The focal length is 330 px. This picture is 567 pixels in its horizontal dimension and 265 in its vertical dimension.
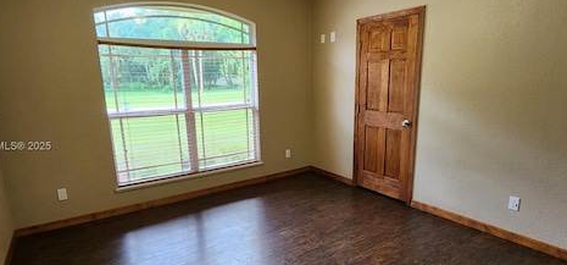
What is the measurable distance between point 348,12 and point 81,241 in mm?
3609

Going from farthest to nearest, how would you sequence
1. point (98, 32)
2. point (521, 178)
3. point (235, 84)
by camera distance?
1. point (235, 84)
2. point (98, 32)
3. point (521, 178)

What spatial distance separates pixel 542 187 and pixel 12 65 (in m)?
4.36

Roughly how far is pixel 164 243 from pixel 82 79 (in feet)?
5.48

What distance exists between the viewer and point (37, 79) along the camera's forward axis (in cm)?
290

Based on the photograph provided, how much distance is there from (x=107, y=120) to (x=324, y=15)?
282cm

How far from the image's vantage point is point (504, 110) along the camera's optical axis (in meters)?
2.72

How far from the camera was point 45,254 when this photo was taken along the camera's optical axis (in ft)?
8.71

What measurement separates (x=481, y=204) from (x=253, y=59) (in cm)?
291

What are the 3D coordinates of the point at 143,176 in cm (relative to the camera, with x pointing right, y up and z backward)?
(-151, -48, -358)

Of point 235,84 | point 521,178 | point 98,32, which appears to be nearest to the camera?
point 521,178

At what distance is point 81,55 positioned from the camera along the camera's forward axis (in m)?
3.05

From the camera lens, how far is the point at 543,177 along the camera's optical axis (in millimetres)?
2551

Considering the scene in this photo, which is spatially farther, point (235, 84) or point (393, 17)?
point (235, 84)

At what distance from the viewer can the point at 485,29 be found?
9.09ft

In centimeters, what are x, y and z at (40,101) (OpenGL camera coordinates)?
(-211, 26, -293)

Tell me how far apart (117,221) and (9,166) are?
1010mm

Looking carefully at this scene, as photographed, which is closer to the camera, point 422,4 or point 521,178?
point 521,178

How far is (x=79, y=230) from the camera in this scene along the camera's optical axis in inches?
121

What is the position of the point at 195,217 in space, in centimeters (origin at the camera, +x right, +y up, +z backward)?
(-88, -86, -332)

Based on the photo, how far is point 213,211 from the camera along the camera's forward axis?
3464mm

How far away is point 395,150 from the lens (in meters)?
3.64
